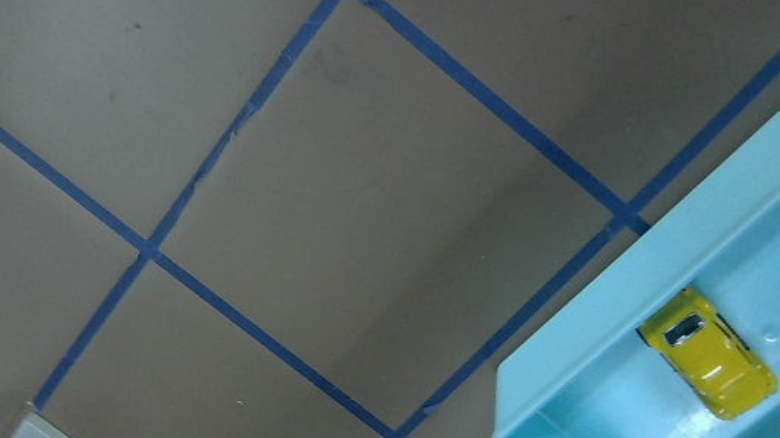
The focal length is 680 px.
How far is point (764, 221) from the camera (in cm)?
43.7
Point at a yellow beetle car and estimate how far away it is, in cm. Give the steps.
Location: (689, 333)
Edge pixels: (684, 379), (735, 334)
Size in pixels = sqrt((735 - 684)^2 + (379 - 334)^2) = 68 px
True size: about 4.3 cm
Depth = focal length * true size / size in pixels = 680 * 4.3 / 68 = 43.0 cm
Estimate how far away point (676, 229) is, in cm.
41.4
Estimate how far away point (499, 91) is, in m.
0.44
